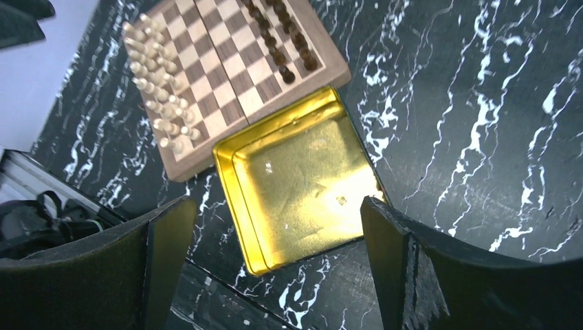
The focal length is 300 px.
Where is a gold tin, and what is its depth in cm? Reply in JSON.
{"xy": [295, 179], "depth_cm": 38.1}
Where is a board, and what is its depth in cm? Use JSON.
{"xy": [227, 69], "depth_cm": 41.7}
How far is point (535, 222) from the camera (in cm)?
29.2
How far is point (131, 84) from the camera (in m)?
0.51
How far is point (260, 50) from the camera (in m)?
0.40
